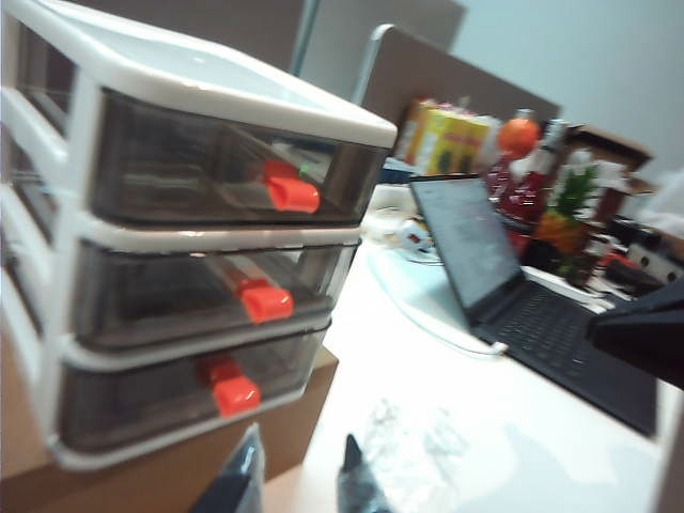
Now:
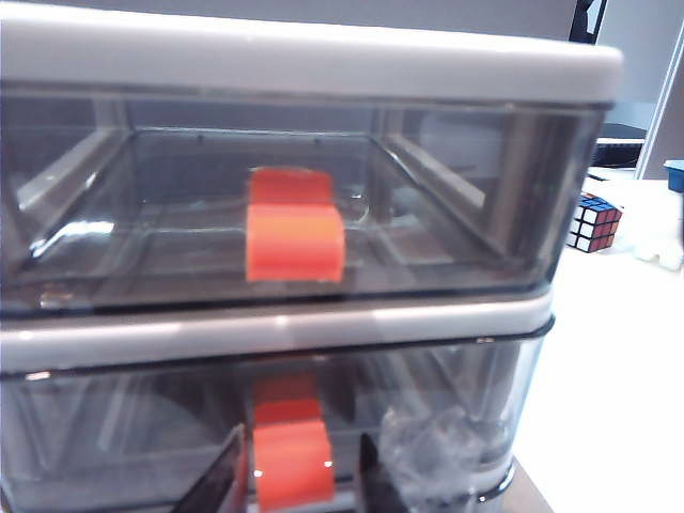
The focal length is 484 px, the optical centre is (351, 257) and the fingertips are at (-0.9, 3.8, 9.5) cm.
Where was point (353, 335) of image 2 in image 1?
[292, 240]
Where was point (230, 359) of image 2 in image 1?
[229, 253]
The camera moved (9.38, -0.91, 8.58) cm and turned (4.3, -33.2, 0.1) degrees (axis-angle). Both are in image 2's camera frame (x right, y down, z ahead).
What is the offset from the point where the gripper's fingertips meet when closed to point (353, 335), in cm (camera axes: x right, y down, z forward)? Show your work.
Same point in image 1: (292, 240)
Lens distortion: small
Corrected for the turn = (292, 240) rotated by (-4.3, 33.2, -0.1) degrees = (590, 277)
Shift in x = 590 - 353 = 237 px
Pixels from centre = 590 - 351 = 239 px
Depth = (focal length · move right - pixels from centre · move ahead) / shift = (484 · 9.38 - 239 · 8.58) / 237 = (4539.92 - 2050.62) / 237 = 2489.3 / 237 = 10.5 cm
Right of the camera = (x - centre x) · depth / focal length = (353 - 351) · 10.5 / 484 = 0.0 cm
Down from the camera = (y - centre y) · depth / focal length = (335 - 257) · 10.5 / 484 = 1.7 cm
Offset = (right, down, depth) - fingertips = (0.0, 1.7, 10.5) - (-0.9, 3.8, 9.5) = (0.9, -2.1, 1.0) cm
Between the fingers? no
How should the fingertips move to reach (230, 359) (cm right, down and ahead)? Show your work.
Same point in image 1: (229, 253)
Lens distortion: small
Corrected for the turn = (229, 253) rotated by (-4.3, 33.2, -0.1) degrees = (518, 291)
Shift in x = 518 - 230 = 288 px
Pixels from centre = 518 - 351 = 167 px
Depth = (focal length · move right - pixels from centre · move ahead) / shift = (484 · 9.38 - 167 · 8.58) / 288 = (4539.92 - 1432.86) / 288 = 3107.06 / 288 = 10.8 cm
Right of the camera = (x - centre x) · depth / focal length = (230 - 351) · 10.8 / 484 = -2.7 cm
Down from the camera = (y - centre y) · depth / focal length = (359 - 257) · 10.8 / 484 = 2.3 cm
Offset = (right, down, depth) - fingertips = (-2.7, 2.3, 10.8) - (-0.9, 3.8, 9.5) = (-1.8, -1.5, 1.3) cm
Between the fingers? no
